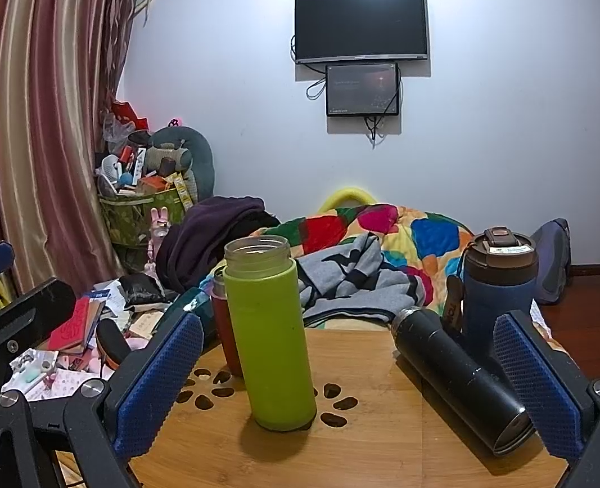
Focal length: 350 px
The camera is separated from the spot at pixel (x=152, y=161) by 1.99 meters.
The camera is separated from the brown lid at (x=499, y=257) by 0.29 meters.
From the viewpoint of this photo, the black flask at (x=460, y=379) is 0.27 meters away.
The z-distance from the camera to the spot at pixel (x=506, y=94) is 1.55 meters.
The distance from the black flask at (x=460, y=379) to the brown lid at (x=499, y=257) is 0.12 meters.
